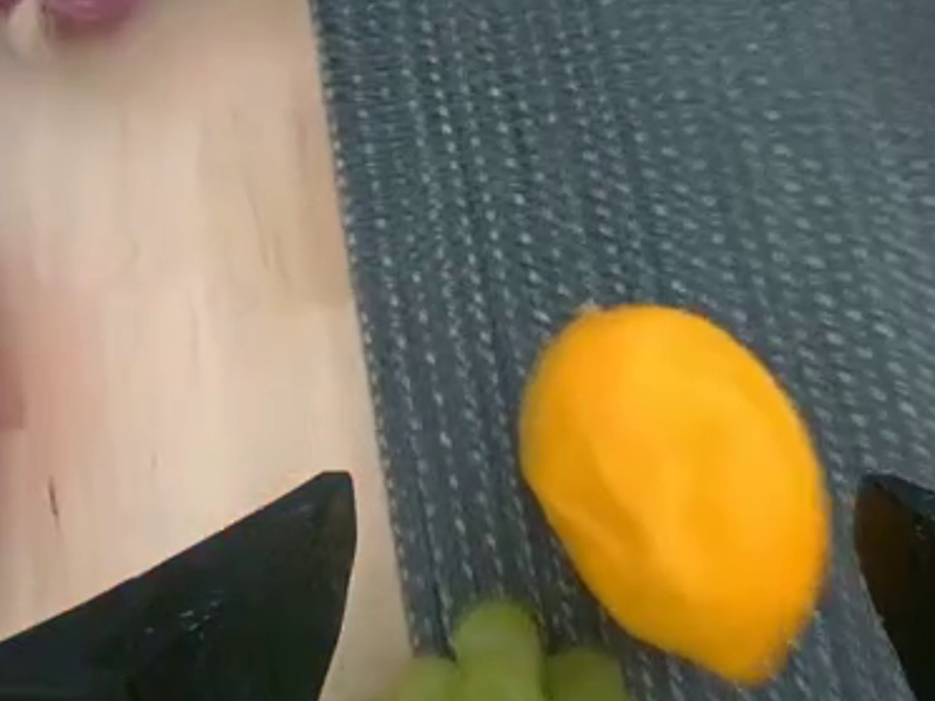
Question: At what distance from the camera does the yellow lemon appear?
Answer: 0.147 m.

Question: left or right for the yellow lemon
Answer: Right.

